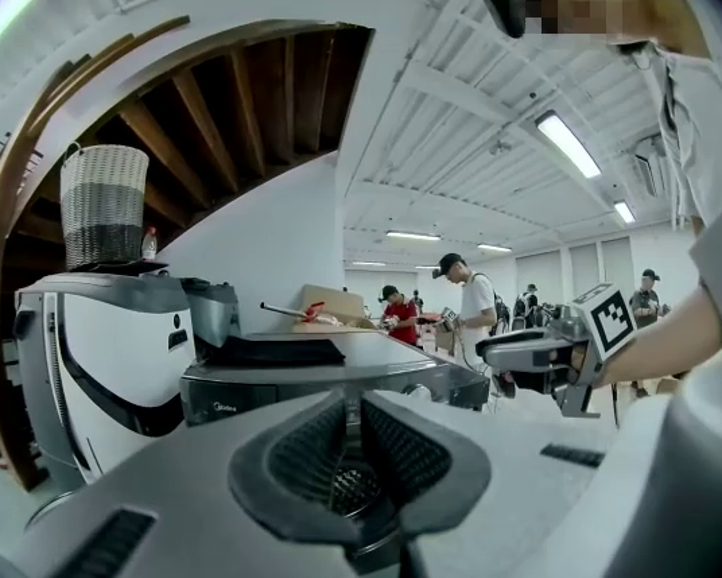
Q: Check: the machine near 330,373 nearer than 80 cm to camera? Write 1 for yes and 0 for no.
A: 1
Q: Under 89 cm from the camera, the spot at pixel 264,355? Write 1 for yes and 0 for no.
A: 1
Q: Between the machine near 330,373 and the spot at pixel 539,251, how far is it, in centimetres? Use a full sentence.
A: The real-world distance between the spot at pixel 539,251 and the machine near 330,373 is approximately 703 cm.
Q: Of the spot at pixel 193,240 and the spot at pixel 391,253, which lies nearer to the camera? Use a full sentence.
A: Checking the spot at pixel 193,240 against the spot at pixel 391,253, the one with less depth is the spot at pixel 193,240.
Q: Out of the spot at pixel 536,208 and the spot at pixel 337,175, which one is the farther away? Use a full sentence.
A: Comparing the spot at pixel 337,175 and the spot at pixel 536,208, the more distant object is the spot at pixel 536,208.
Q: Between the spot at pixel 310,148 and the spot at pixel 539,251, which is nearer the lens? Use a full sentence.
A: Looking at the spot at pixel 539,251 and the spot at pixel 310,148, what sits nearer the lens is the spot at pixel 310,148.
